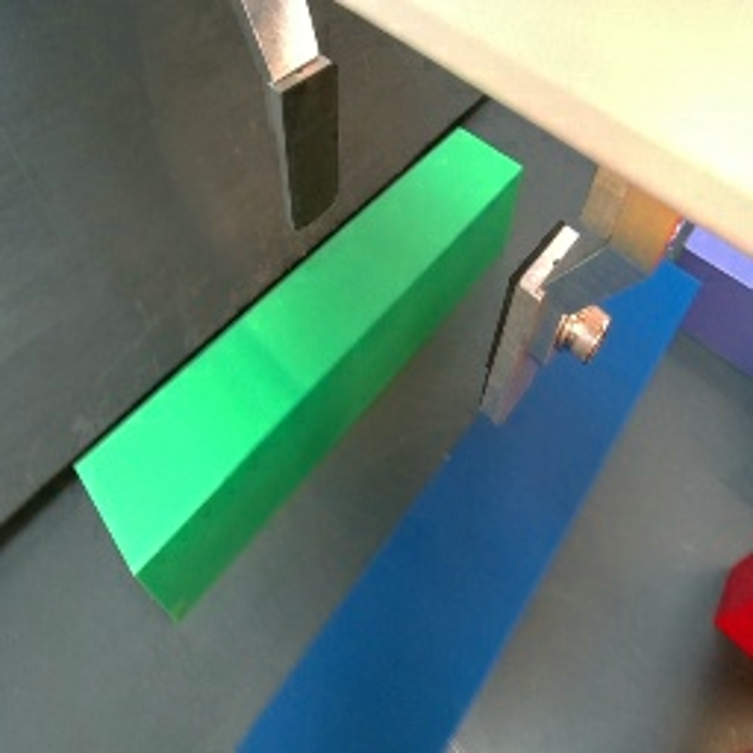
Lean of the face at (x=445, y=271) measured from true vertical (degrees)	0
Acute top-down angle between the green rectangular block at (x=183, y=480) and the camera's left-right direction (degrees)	47
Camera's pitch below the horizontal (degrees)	53
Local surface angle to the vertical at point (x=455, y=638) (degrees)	90
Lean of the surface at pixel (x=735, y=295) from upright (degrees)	0
